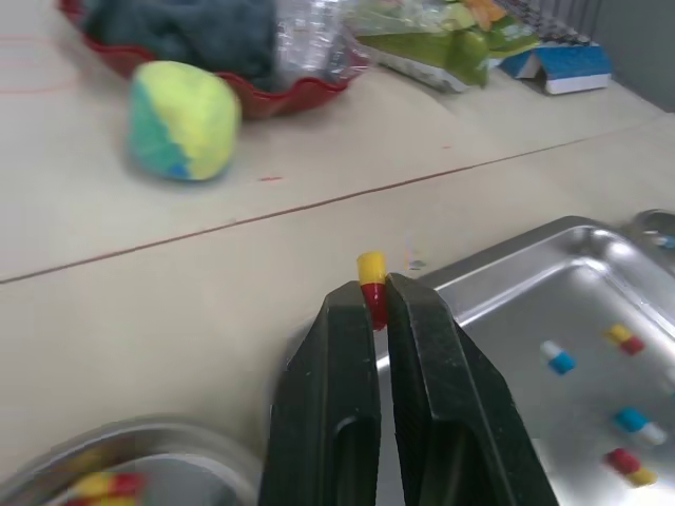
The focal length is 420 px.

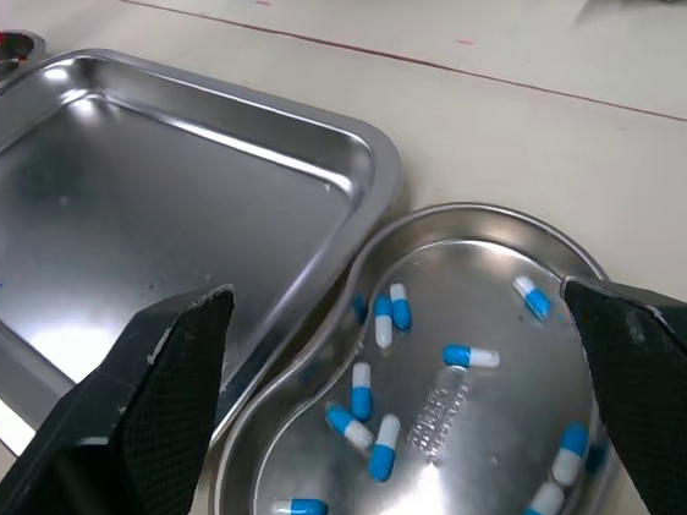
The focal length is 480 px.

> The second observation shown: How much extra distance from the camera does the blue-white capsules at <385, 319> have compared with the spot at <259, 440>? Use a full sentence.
The range offset of the blue-white capsules at <385, 319> beyond the spot at <259, 440> is 1.1 in.
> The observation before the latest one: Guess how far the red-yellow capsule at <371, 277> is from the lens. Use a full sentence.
The range from the camera to the red-yellow capsule at <371, 277> is 3.9 in.
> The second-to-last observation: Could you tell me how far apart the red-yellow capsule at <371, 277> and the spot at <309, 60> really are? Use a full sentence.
The direct distance between the red-yellow capsule at <371, 277> and the spot at <309, 60> works out to 10.1 in.
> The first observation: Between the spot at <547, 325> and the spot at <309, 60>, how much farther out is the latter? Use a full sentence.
The depth gap between the spot at <547, 325> and the farther spot at <309, 60> is 1.9 in.
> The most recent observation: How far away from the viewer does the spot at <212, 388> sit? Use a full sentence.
The range from the camera to the spot at <212, 388> is 3.3 in.
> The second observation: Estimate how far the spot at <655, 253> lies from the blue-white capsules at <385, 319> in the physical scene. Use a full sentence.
A straight line from the blue-white capsules at <385, 319> to the spot at <655, 253> would be 4.7 in long.
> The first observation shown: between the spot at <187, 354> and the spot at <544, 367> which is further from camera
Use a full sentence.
Seen from the camera, of the spot at <187, 354> and the spot at <544, 367> the further one is the spot at <544, 367>.
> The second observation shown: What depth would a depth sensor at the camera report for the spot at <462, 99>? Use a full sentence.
Along the camera's viewing axis, the spot at <462, 99> is 11.1 in out.
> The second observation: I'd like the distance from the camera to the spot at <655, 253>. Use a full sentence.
The spot at <655, 253> lies at roughly 7.7 in from the camera.
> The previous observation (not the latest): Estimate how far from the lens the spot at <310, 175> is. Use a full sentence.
From the lens, the spot at <310, 175> is about 11.8 in away.
